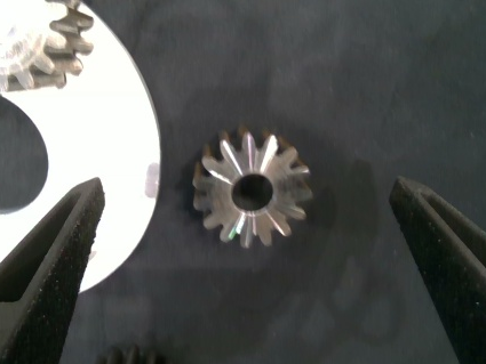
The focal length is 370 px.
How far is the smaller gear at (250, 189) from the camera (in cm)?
13.2
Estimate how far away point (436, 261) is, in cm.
9.8
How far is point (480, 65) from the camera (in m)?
0.140
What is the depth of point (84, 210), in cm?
10.5
